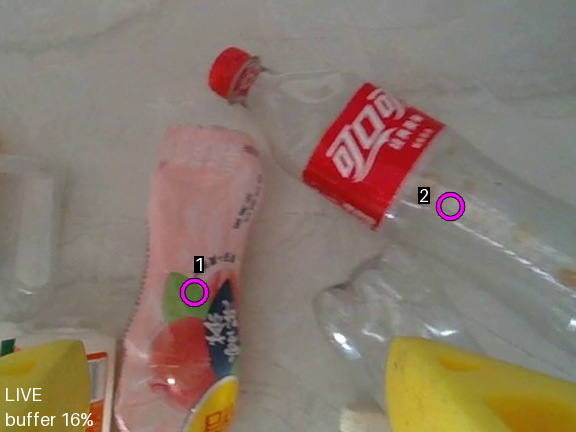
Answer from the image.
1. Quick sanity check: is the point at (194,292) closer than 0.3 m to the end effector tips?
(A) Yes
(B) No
A
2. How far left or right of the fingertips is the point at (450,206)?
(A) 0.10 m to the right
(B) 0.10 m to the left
A
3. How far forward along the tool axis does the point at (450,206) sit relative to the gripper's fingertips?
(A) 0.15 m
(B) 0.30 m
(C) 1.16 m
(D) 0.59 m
A
